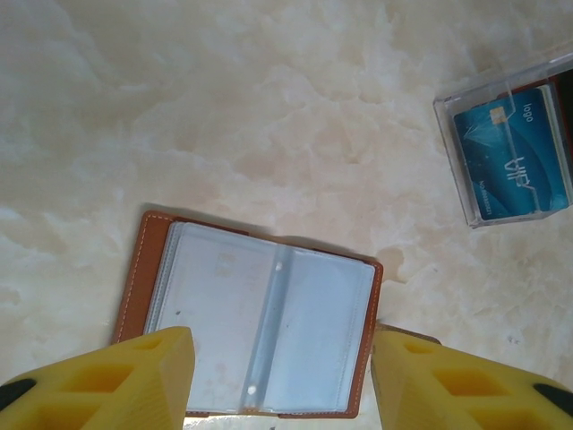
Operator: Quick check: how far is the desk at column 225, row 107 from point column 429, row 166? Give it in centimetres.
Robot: About 16.0 centimetres.
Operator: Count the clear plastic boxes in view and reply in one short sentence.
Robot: There is one clear plastic box.
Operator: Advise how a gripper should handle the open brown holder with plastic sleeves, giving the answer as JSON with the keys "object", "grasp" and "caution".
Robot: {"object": "open brown holder with clear plastic sleeves", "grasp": "pinch the brown cover along with the sleeves at one edge, using light force", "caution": "avoid pulling on the thin plastic sleeves alone, as they could bend or tear"}
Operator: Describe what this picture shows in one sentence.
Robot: Yellow gripper fingers reach toward an open brown holder with clear plastic sleeves on a cream marbled surface, with blue cards in a clear box at the upper right.
